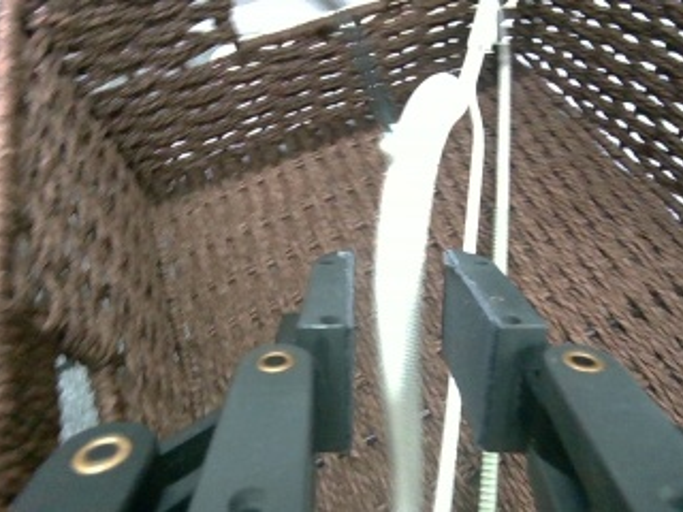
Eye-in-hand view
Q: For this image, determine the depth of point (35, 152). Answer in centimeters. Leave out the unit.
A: 15.5
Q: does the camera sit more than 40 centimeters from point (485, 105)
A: no
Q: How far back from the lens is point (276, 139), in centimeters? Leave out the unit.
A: 28.2
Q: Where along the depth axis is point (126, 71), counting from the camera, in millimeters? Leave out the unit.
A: 223
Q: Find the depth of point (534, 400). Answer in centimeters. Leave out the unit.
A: 7.2
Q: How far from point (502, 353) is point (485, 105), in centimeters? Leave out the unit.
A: 23.7
